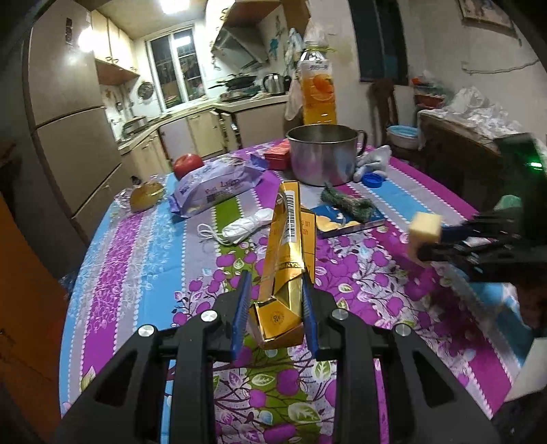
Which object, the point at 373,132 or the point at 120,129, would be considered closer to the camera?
the point at 373,132

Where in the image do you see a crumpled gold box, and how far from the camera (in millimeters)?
(284, 260), 110 millimeters

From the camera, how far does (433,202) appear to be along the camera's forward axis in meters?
0.30

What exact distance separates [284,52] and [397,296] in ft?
5.93

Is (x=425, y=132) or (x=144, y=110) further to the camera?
(x=144, y=110)

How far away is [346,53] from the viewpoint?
1.06m

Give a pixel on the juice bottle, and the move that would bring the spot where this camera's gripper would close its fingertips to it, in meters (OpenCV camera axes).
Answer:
(316,92), offset (0.100, -0.359, 0.299)

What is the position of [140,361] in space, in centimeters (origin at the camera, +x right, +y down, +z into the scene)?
(-4.5, 4.5, 4.7)

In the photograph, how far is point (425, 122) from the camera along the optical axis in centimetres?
71.5

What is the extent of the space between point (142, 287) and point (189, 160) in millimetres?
314

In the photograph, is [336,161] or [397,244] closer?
[397,244]

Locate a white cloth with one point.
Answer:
[250,222]

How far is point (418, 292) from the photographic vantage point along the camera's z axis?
0.620 feet

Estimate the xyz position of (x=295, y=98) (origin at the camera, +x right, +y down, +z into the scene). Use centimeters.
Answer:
(13.5, -88.2, 126.1)

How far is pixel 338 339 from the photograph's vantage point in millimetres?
68

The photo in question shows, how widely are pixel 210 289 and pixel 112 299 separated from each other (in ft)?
0.58

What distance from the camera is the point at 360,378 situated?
0.05 metres

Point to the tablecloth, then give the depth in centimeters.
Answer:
(137, 260), 29.5 centimeters

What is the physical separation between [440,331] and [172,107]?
3693mm

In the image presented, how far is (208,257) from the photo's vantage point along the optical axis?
280 mm

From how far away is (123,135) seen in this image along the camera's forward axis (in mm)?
2057

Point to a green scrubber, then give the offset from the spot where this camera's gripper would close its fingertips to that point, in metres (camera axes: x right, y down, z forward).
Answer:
(345, 203), offset (0.099, -0.066, 0.154)
